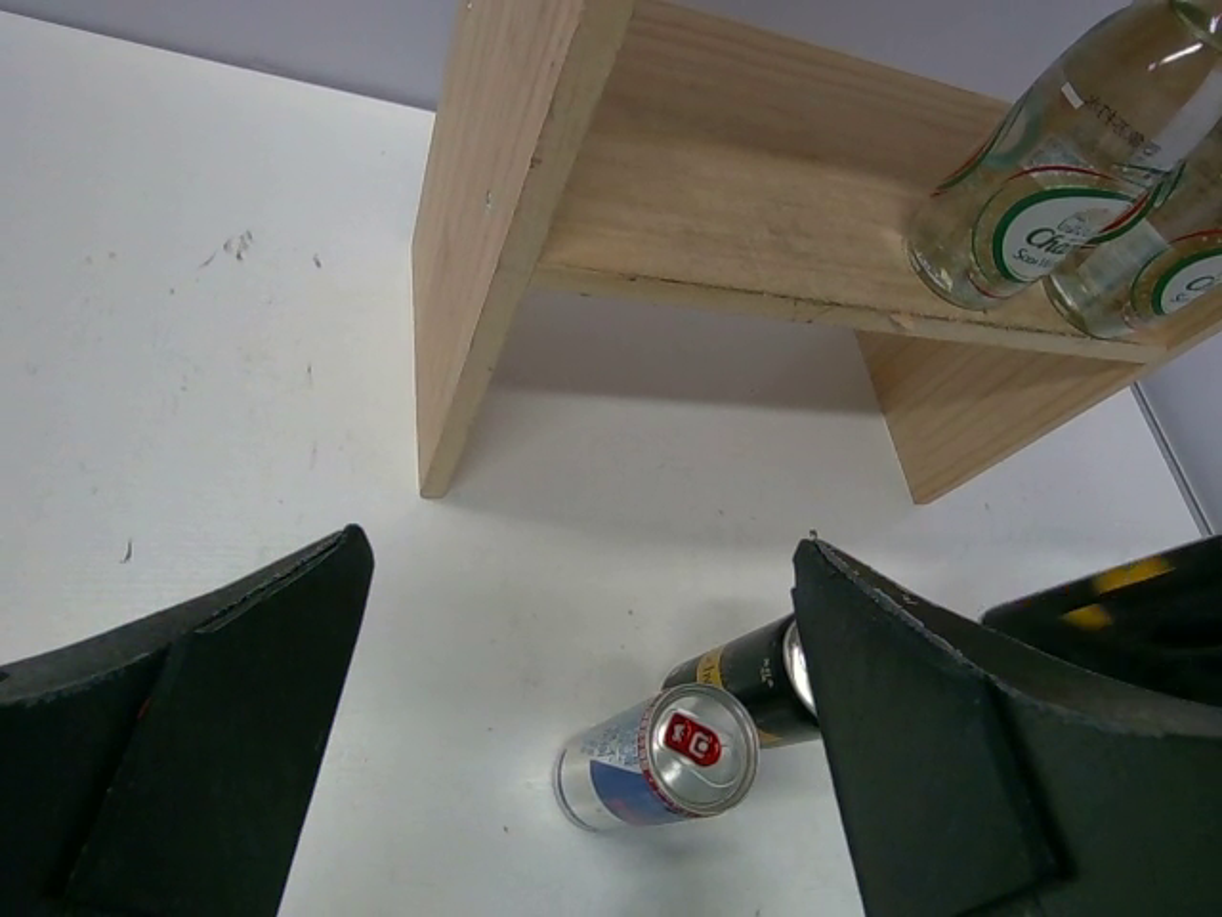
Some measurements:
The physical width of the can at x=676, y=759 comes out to 2.0 inches.
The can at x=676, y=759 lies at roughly 12.0 inches from the camera.
